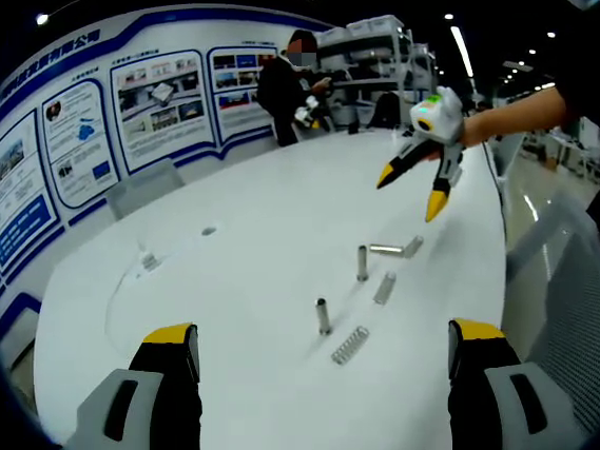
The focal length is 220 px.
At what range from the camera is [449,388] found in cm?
14.6

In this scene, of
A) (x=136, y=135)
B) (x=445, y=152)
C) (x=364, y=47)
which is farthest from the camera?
(x=364, y=47)

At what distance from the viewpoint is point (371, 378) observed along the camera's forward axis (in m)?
0.187

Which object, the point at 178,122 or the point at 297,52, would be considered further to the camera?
the point at 178,122

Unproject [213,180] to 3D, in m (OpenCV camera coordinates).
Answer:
(-0.390, -0.195, 0.937)

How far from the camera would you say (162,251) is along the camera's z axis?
0.477 m

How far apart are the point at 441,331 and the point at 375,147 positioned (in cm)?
103.0

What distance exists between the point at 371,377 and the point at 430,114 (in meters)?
0.345

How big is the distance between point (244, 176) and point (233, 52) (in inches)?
77.72

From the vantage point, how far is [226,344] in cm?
25.3

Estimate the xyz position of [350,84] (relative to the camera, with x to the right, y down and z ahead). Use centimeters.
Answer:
(53.2, -156.3, 209.0)

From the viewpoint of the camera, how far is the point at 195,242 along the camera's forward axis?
0.488 meters

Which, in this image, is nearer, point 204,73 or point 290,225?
point 290,225

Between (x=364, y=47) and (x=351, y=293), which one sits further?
(x=364, y=47)

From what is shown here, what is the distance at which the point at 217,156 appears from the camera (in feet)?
7.135

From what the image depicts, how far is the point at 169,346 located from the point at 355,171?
0.761 meters

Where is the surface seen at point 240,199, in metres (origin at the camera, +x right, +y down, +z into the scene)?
(-0.182, -0.077, 0.669)

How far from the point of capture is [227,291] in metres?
0.339

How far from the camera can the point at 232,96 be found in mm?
2039

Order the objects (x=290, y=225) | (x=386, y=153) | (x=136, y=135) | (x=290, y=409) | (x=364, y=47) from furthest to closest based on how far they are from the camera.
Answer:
(x=364, y=47) > (x=136, y=135) > (x=386, y=153) > (x=290, y=225) > (x=290, y=409)

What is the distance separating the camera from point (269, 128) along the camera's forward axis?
8.244ft

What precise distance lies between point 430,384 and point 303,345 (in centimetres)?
15.6

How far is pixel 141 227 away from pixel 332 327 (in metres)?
0.714
